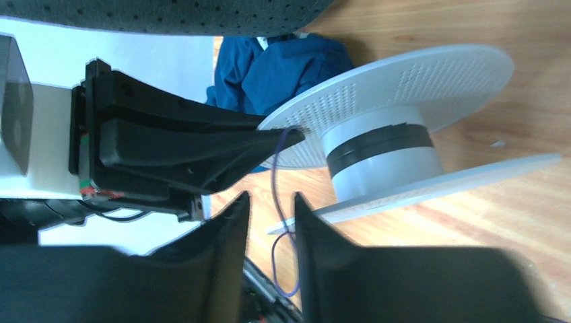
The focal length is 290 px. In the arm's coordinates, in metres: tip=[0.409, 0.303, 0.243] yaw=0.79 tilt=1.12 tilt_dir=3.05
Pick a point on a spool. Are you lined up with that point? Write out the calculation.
Spool: pixel (367, 117)
Going straight down, the gripper lands at: (361, 182)
Gap right in the image ≈ -0.001 m
Gap up in the image ≈ 0.044 m
Image right, in the arm's axes = (cos(yaw), sin(yaw)) = (cos(0.79), sin(0.79)) = (0.704, 0.710)
Image up, in the arm's axes = (-sin(yaw), cos(yaw)) = (-0.710, 0.704)
Move = gap right × image right + gap up × image up = -0.001 × (0.704, 0.710) + 0.044 × (-0.710, 0.704) = (-0.032, 0.030) m
New position = tip + move = (0.409, 0.303) + (-0.032, 0.030) = (0.377, 0.333) m
Length of the move = √((-0.032)² + 0.030²) = 0.044 m
Lined up (within 0.02 m)? 0.044 ≥ 0.02, so no
